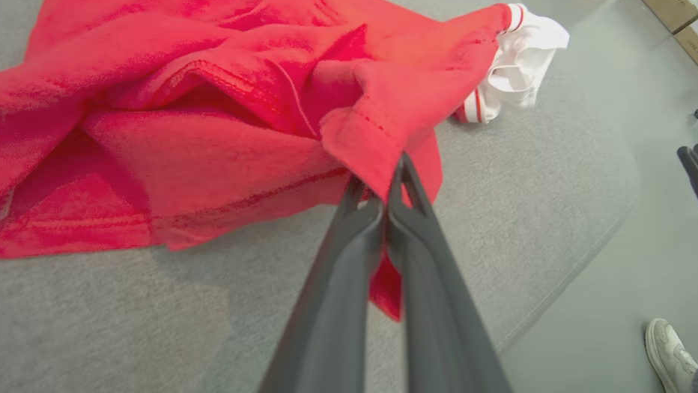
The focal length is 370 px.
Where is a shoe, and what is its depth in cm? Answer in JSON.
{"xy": [675, 364], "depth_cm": 79.3}
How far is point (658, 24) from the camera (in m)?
2.69
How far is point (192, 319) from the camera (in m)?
0.17
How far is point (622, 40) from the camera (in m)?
2.11
